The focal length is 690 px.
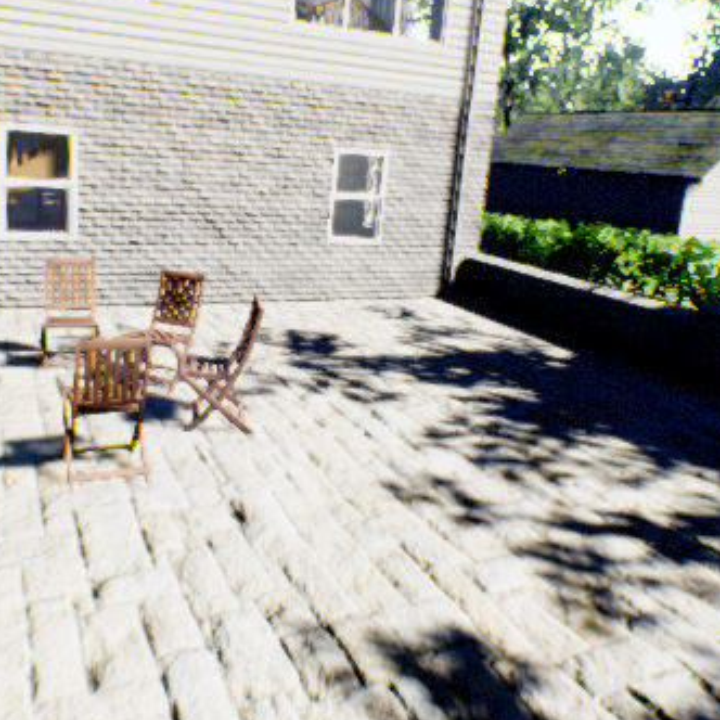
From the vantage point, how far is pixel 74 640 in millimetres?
3591

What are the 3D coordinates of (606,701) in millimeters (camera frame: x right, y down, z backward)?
(1168, 1625, -3712)

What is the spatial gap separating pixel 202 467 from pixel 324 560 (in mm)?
1476

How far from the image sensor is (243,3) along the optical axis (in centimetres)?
955

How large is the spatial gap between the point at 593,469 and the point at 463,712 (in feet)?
10.7

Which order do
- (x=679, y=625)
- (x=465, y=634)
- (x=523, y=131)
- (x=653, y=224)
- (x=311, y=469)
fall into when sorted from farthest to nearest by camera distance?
(x=523, y=131) → (x=653, y=224) → (x=311, y=469) → (x=679, y=625) → (x=465, y=634)

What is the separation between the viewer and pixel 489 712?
3.54 meters

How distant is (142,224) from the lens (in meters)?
9.86

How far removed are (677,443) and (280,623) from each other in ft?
15.6

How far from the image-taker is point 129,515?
474cm

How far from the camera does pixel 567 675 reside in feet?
12.6

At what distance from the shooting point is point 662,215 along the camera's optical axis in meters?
23.2

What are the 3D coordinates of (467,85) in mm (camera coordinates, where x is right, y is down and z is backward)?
(1834, -4796, -11774)

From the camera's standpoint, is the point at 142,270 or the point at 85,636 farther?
the point at 142,270

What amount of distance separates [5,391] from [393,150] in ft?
24.4

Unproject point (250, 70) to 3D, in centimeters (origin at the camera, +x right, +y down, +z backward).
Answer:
(-166, -438, -991)

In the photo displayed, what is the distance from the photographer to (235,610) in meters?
3.97

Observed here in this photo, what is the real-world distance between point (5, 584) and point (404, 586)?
7.55 ft

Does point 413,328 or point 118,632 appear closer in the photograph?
point 118,632

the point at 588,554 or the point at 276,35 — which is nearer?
the point at 588,554

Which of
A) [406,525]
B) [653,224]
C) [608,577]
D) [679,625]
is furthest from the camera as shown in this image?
[653,224]

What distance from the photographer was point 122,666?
348cm

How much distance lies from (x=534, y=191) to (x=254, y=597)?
26444mm
